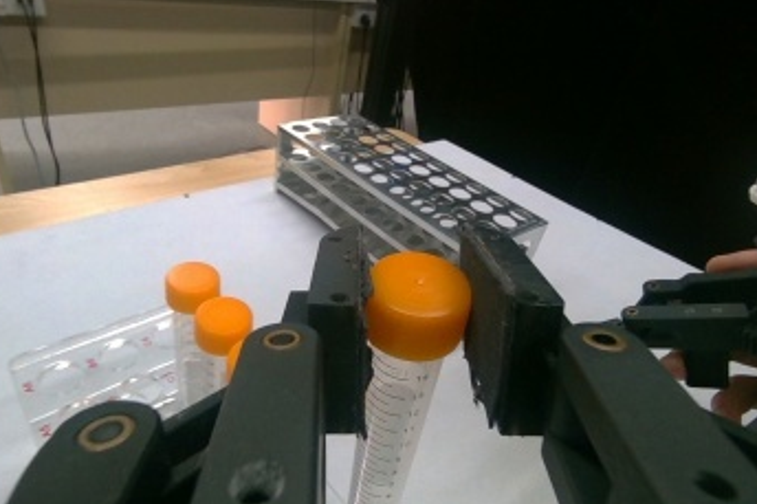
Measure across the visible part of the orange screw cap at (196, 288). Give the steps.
Actual span ≈ 2.0 cm
Endpoints: (166, 288), (218, 288)
Span in pixels = 218 − 166 = 52 px
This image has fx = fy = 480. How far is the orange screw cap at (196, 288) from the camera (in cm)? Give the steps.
Depth = focal length × actual span ÷ span in pixels = 480 × 2.0 ÷ 52 = 18.5 cm
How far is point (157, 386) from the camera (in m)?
0.203
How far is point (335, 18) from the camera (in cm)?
174.0
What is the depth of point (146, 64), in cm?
147.3
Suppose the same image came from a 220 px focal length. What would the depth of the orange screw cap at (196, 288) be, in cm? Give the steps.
Depth = focal length × actual span ÷ span in pixels = 220 × 2.0 ÷ 52 = 8.5 cm
